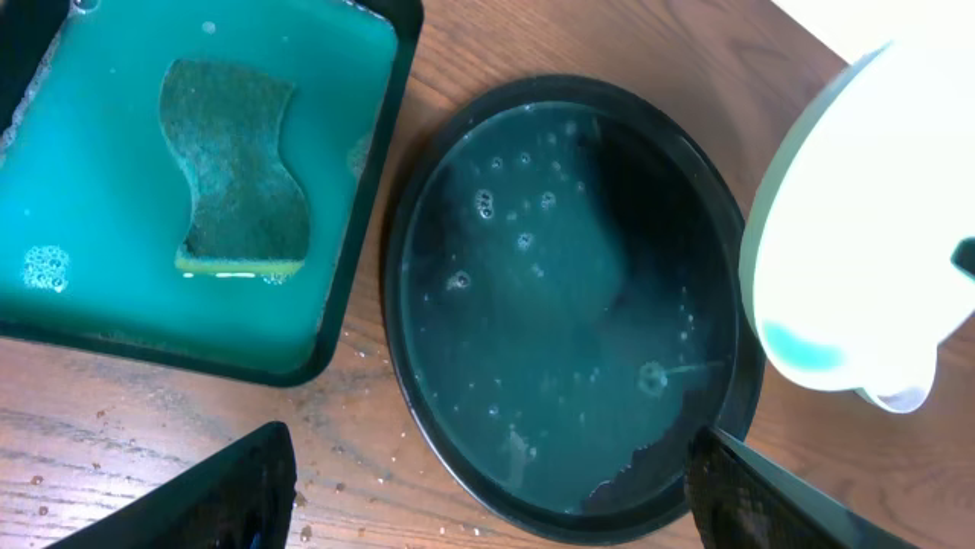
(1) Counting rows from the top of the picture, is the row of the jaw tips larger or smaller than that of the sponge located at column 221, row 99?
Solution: larger
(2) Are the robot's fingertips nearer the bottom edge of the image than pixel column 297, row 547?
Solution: no
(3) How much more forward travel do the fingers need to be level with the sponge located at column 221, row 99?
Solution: about 8.6 inches
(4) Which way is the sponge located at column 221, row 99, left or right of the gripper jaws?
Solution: left
